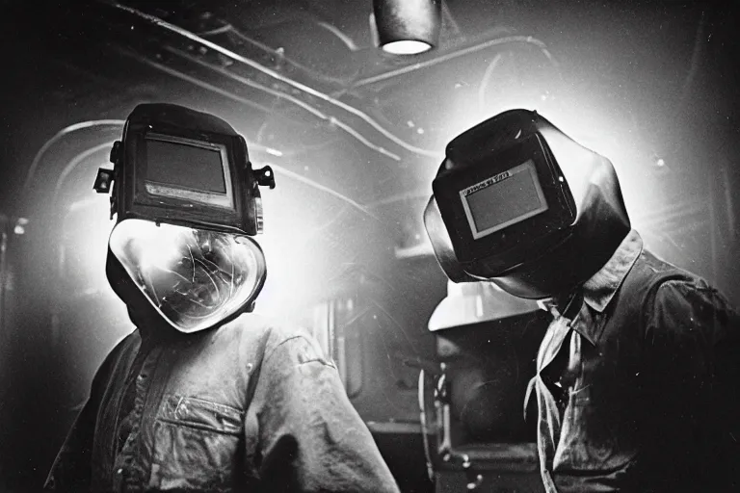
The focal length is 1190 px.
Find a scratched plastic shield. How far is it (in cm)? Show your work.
Pixel: (190, 271)
Edge pixels: (109, 244), (257, 294)
Size in the image = sqrt((257 - 109)^2 + (294 - 244)^2) = 156 px
Actual size: about 24.1 cm
Depth = focal length * actual size / size in the image = 1190 * 24.1 / 156 = 183.8 cm
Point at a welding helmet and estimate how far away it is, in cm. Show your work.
Pixel: (185, 218)
Edge pixels: (168, 104), (200, 329)
Size in the image = sqrt((200 - 168)^2 + (329 - 104)^2) = 227 px
Actual size: about 35.0 cm
Depth = focal length * actual size / size in the image = 1190 * 35.0 / 227 = 183.5 cm
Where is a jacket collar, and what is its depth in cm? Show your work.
Pixel: (598, 288)
Edge pixels: (572, 326), (641, 238)
Size in the image = sqrt((641 - 572)^2 + (326 - 238)^2) = 112 px
Actual size: about 14.6 cm
Depth = focal length * actual size / size in the image = 1190 * 14.6 / 112 = 155.1 cm
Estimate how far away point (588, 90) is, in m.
1.66
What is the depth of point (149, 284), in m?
1.85
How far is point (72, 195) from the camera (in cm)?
196.4
